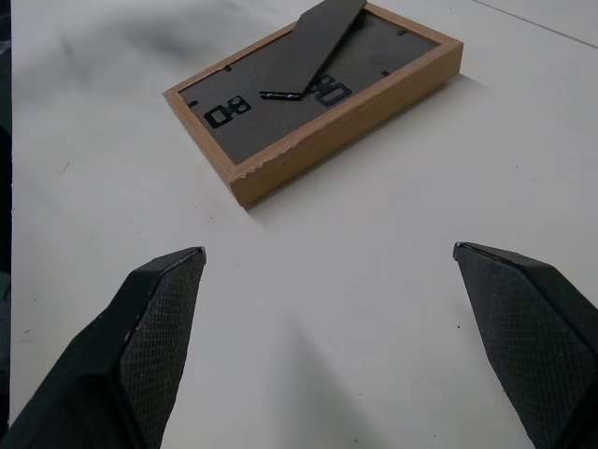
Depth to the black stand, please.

approx. 0.252 meters

